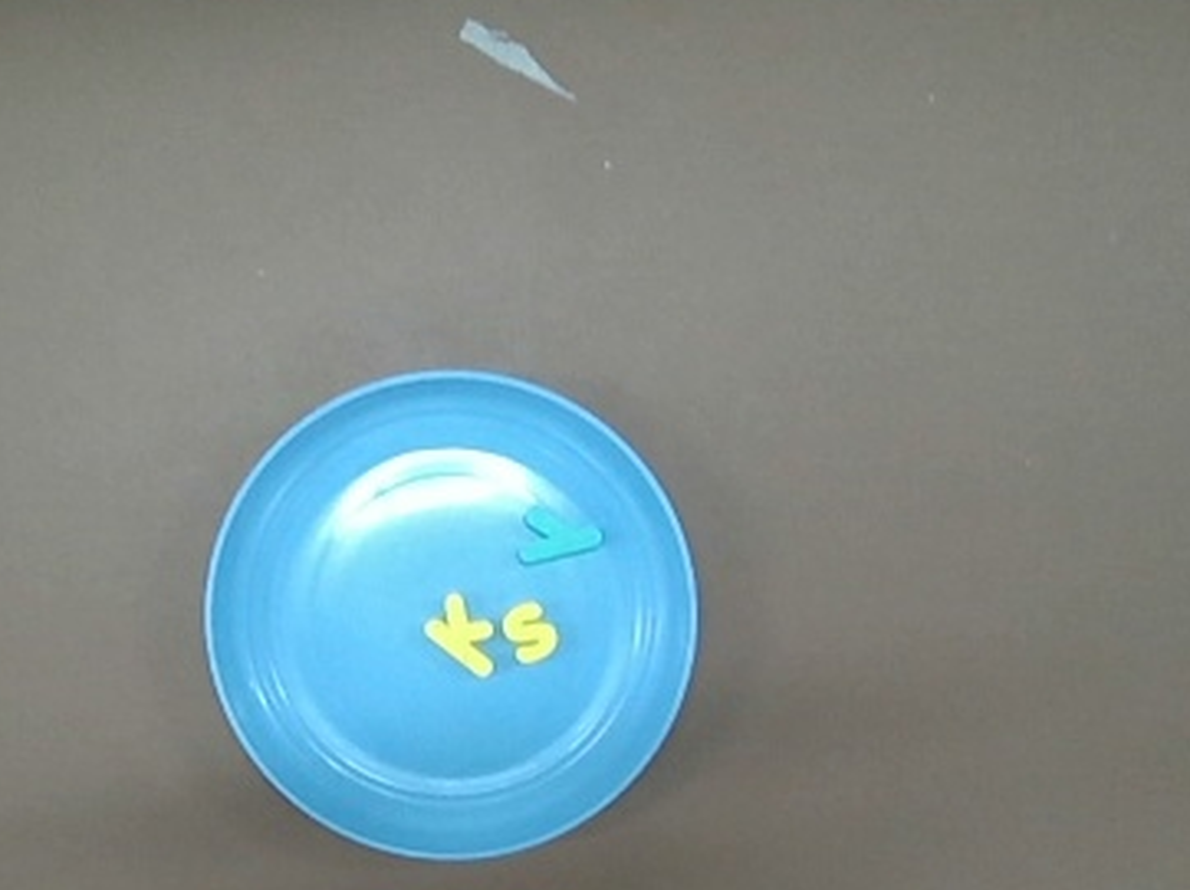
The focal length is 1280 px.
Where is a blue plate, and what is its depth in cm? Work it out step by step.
Position in the image: (455, 596)
Edges: (342, 397), (560, 832)
Apparent span = √((560 − 342)² + (832 − 397)²) = 487 px
Physical span ≈ 19.7 cm
Depth = focal length × physical span ÷ apparent span = 1280 × 19.7 ÷ 487 = 51.8 cm
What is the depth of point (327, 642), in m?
0.529
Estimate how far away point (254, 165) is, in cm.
52.6
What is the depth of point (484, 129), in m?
0.526
